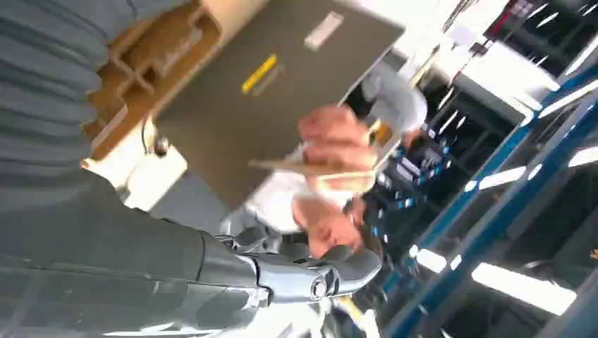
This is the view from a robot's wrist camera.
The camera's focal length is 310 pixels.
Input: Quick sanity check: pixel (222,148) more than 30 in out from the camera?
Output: No
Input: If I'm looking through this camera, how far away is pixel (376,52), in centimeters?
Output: Roughly 40.8 cm from the viewpoint.
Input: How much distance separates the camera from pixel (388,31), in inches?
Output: Roughly 16.3 in from the viewpoint.
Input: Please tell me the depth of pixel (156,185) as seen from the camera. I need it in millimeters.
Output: Depth: 701 mm.
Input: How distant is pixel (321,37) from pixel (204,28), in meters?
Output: Straight line: 0.196 m.
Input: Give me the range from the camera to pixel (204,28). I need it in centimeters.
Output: I'd estimate 31.3 cm.
